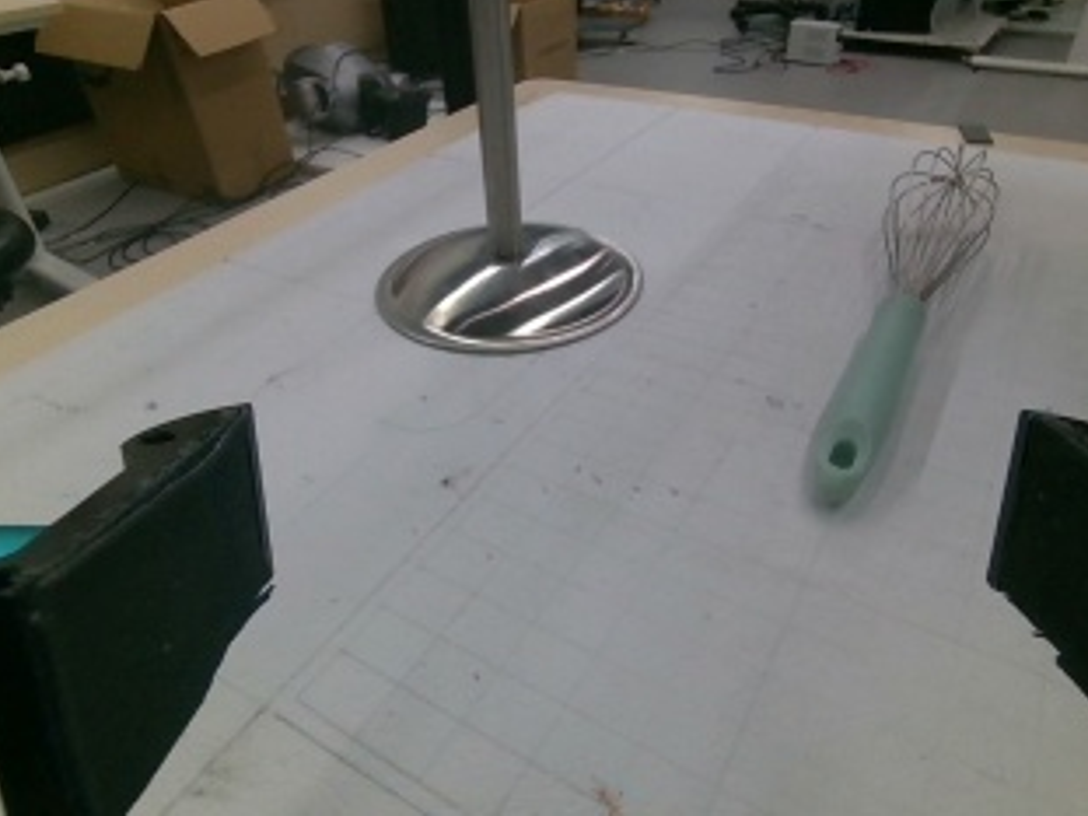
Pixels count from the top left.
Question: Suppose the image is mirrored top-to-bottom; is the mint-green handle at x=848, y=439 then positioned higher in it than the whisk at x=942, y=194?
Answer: Yes.

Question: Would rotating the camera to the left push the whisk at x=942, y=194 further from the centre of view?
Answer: Yes.

